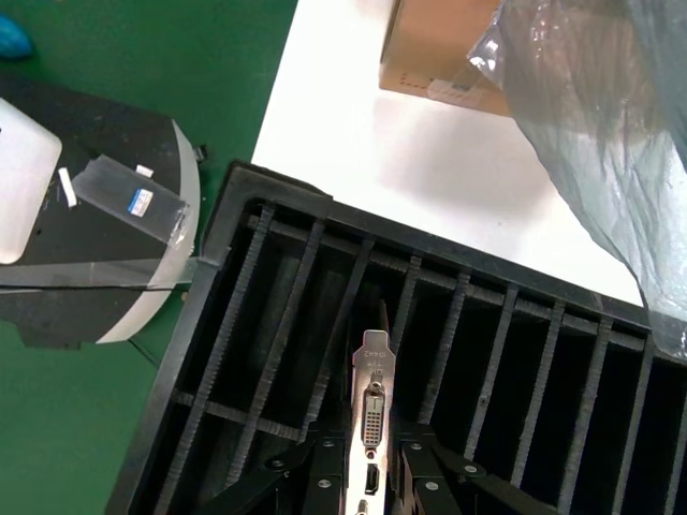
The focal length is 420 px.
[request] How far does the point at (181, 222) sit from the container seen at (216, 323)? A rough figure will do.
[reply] About 65 centimetres apart.
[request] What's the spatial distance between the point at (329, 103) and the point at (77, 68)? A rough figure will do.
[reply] 107 centimetres or so.
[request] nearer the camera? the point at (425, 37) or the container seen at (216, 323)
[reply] The container seen at (216, 323) is closer.
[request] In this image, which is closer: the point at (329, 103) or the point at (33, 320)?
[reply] I'd say the point at (329, 103).
